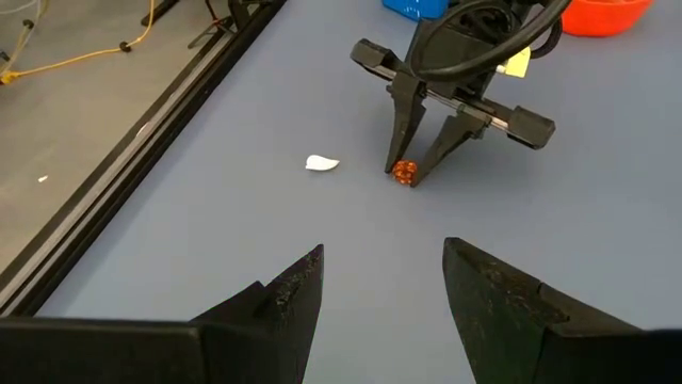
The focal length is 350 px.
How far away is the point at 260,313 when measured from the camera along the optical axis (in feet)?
0.202

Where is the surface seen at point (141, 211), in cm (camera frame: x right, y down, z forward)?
(-20.6, 1.6, 34.9)

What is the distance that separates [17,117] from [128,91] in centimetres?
64.4

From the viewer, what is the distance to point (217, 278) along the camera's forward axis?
29.6cm

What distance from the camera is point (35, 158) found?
1684 mm

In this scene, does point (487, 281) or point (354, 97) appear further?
point (354, 97)

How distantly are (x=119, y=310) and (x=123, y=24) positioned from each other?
278.7 cm

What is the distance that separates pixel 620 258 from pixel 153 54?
2435mm

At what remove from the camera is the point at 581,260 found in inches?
10.44

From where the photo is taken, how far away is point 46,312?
297 millimetres

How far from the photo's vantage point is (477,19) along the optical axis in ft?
0.853

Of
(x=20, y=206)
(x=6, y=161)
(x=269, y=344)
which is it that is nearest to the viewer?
(x=269, y=344)

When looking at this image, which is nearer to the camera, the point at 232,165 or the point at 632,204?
the point at 632,204

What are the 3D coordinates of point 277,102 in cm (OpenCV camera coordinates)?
(-8.1, -11.3, 42.1)

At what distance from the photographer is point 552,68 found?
15.52 inches

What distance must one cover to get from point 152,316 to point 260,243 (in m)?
0.104

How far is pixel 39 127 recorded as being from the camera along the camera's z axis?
1.824 metres

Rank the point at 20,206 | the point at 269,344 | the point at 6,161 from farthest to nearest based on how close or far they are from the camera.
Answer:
1. the point at 6,161
2. the point at 20,206
3. the point at 269,344

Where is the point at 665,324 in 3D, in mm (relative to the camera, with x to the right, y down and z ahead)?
(219, 88, 233)

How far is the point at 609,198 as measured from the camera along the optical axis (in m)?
0.292

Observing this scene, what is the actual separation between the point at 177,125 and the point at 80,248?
16.9 cm

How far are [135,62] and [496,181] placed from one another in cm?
236.0
